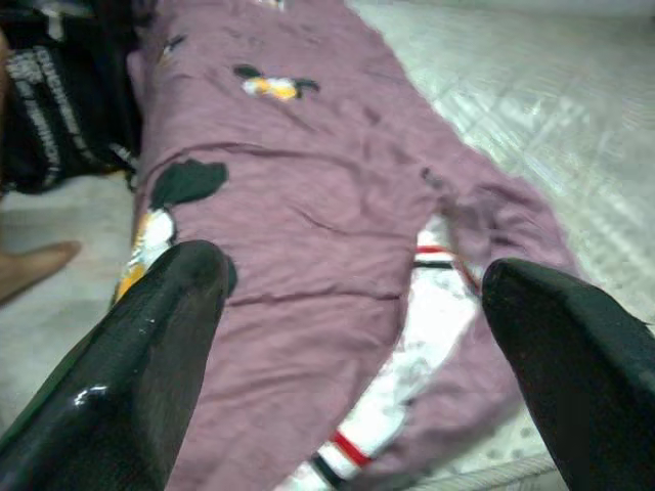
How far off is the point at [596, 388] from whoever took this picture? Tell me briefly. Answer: Maybe 0.063 meters.
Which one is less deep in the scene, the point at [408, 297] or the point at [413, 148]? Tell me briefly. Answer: Closer: the point at [408, 297]
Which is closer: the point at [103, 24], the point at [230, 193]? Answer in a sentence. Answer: The point at [230, 193] is nearer the lens.
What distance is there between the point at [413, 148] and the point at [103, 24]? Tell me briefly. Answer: Approximately 0.804 meters.
